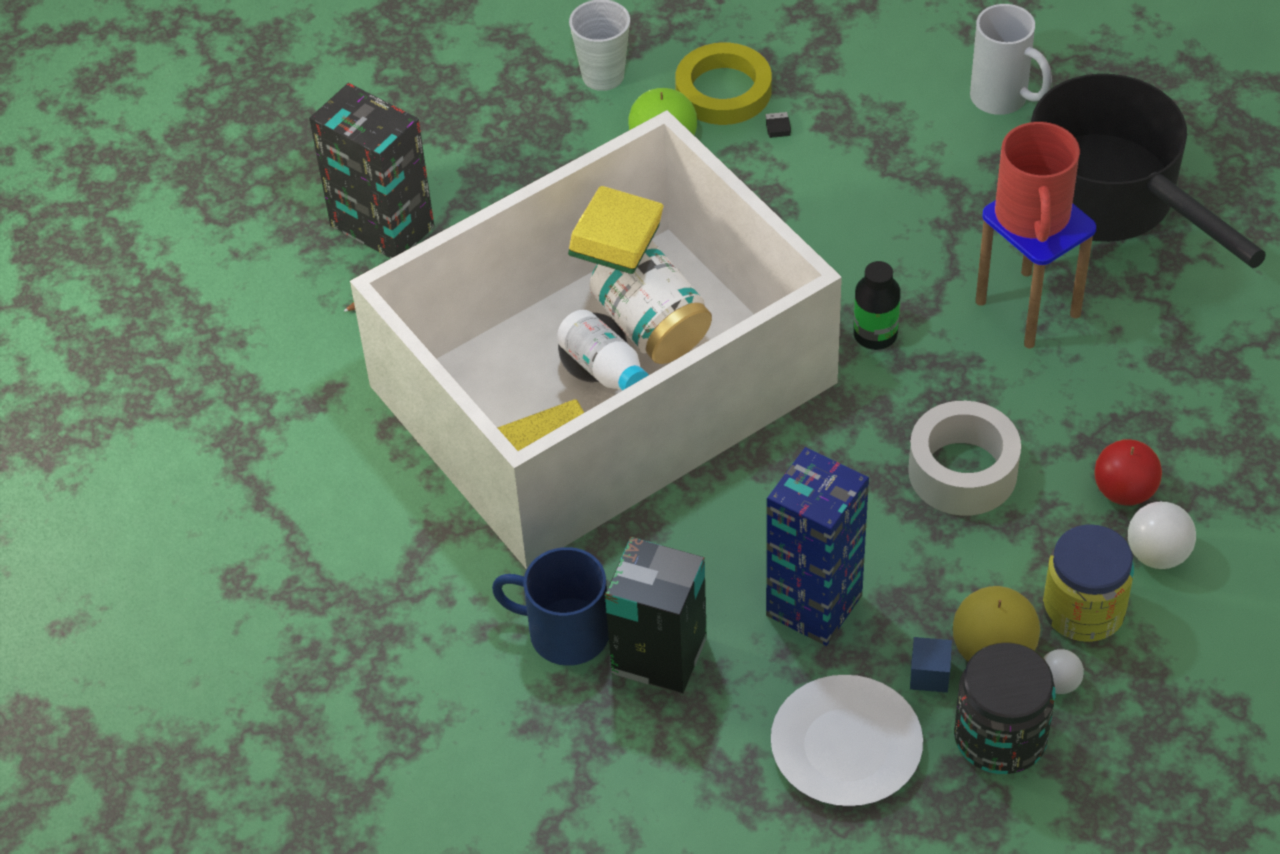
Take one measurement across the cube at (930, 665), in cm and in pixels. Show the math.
Actual size ≈ 4.9 cm
Edge pixels: (928, 690), (933, 639)
Size in pixels = √((933 − 928)² + (690 − 639)²) = 51 px
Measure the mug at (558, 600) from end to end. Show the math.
Actual size ≈ 11.3 cm
Edge pixels: (535, 558), (590, 659)
Size in pixels = √((590 − 535)² + (659 − 558)²) = 115 px
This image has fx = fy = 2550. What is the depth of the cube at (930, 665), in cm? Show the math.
Distance from the camera = focal length × actual size ÷ size in pixels = 2550 × 4.9 ÷ 51 = 245.0 cm
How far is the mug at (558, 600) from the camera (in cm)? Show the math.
Distance from the camera = focal length × actual size ÷ size in pixels = 2550 × 11.3 ÷ 115 = 250.6 cm
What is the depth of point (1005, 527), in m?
2.58
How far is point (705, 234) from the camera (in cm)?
277.1
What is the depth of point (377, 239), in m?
2.83
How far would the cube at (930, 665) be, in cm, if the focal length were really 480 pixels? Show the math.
Distance from the camera = focal length × actual size ÷ size in pixels = 480 × 4.9 ÷ 51 = 46.1 cm
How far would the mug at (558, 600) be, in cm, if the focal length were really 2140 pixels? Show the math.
Distance from the camera = focal length × actual size ÷ size in pixels = 2140 × 11.3 ÷ 115 = 210.3 cm
